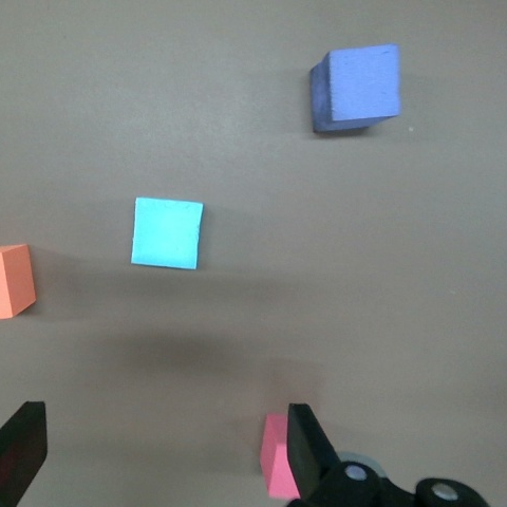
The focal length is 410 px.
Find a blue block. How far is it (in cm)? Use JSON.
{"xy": [356, 79], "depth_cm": 34.6}
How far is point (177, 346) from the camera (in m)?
0.446
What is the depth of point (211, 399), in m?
0.455
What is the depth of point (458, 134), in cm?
41.2
